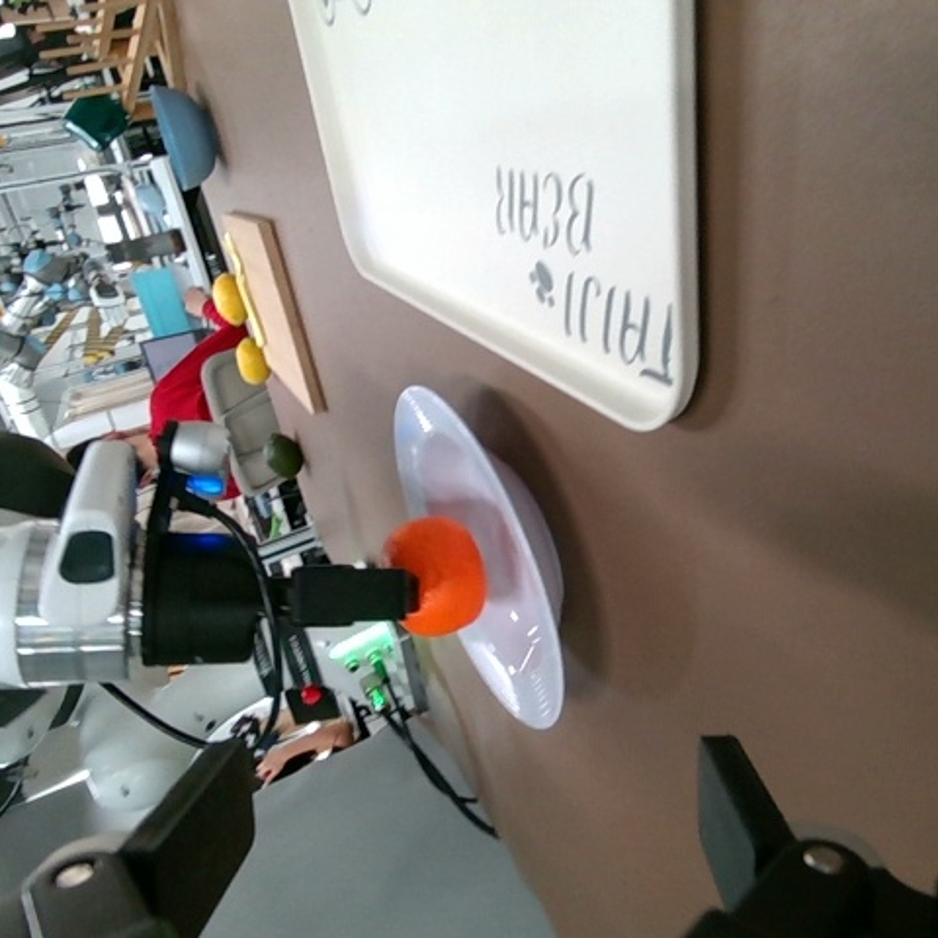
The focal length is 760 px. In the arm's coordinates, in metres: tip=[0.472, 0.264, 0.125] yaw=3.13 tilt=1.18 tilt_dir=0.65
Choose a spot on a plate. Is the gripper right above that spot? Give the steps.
Plate: pixel (516, 645)
Going straight down, the gripper lands at: (882, 547)
Gap right in the image ≈ -0.181 m
Gap up in the image ≈ -0.251 m
Image right, in the arm's axes = (cos(yaw), sin(yaw)) = (cos(3.13), sin(3.13)) = (-1.000, 0.012)
Image up, in the arm's axes = (-sin(yaw), cos(yaw)) = (-0.012, -1.000)
Move = gap right × image right + gap up × image up = -0.181 × (-1.000, 0.012) + (-0.251) × (-0.012, -1.000) = (0.184, 0.249) m
Target = tip + move = (0.472, 0.264) + (0.184, 0.249) = (0.656, 0.513) m
Length of the move = √(0.184² + 0.249²) = 0.310 m
Lined up (within 0.02 m)? 0.310 ≥ 0.02, so no
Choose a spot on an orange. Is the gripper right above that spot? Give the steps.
Orange: pixel (438, 575)
Going straight down, the gripper lands at: (882, 547)
Gap right in the image ≈ -0.214 m
Gap up in the image ≈ -0.196 m
Image right, in the arm's axes = (cos(yaw), sin(yaw)) = (cos(3.13), sin(3.13)) = (-1.000, 0.012)
Image up, in the arm's axes = (-sin(yaw), cos(yaw)) = (-0.012, -1.000)
Move = gap right × image right + gap up × image up = -0.214 × (-1.000, 0.012) + (-0.196) × (-0.012, -1.000) = (0.216, 0.193) m
Target = tip + move = (0.472, 0.264) + (0.216, 0.193) = (0.688, 0.457) m
Length of the move = √(0.216² + 0.193²) = 0.290 m
Lined up (within 0.02 m)? 0.290 ≥ 0.02, so no
